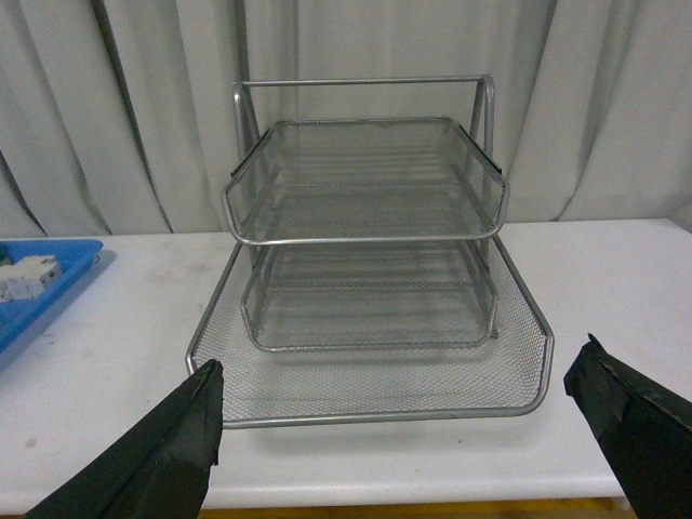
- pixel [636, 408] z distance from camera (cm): 8.0
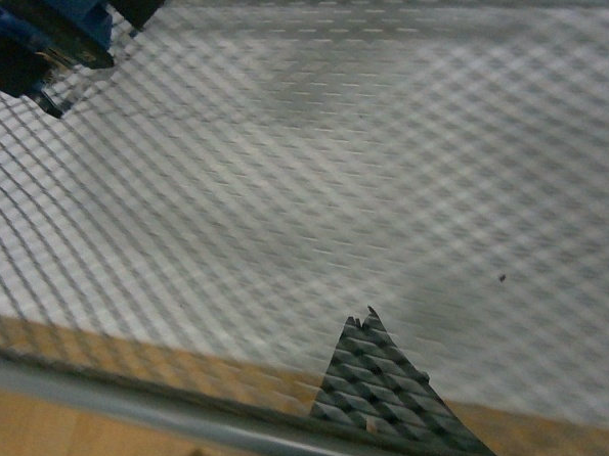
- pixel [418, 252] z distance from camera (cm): 15.4
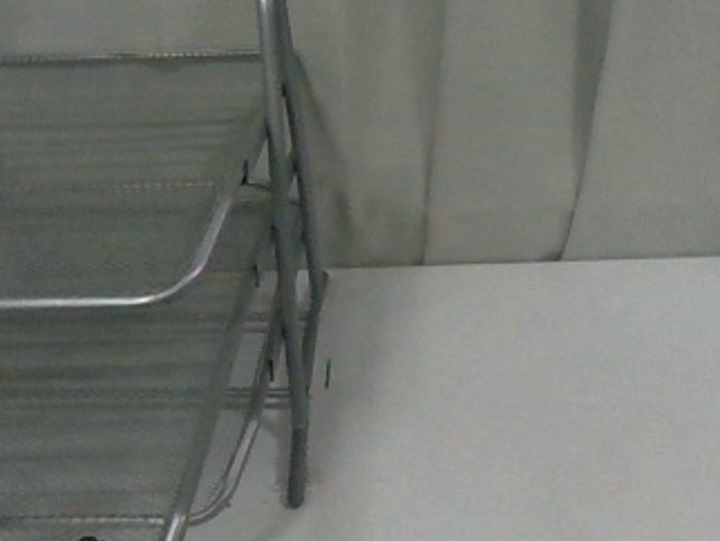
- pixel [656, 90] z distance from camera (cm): 67.1
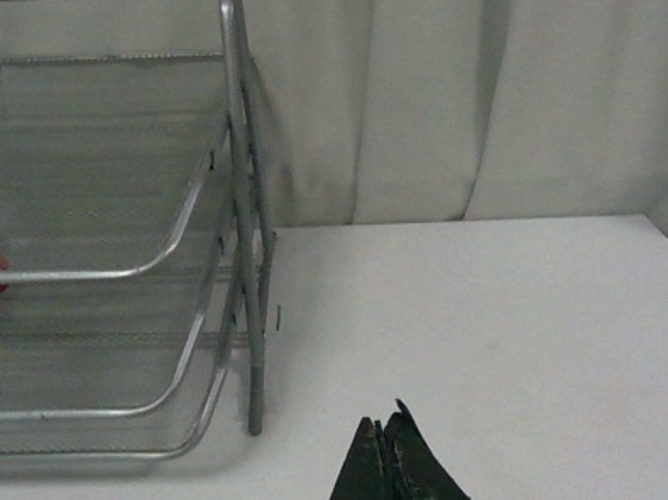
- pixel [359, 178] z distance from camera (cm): 67.3
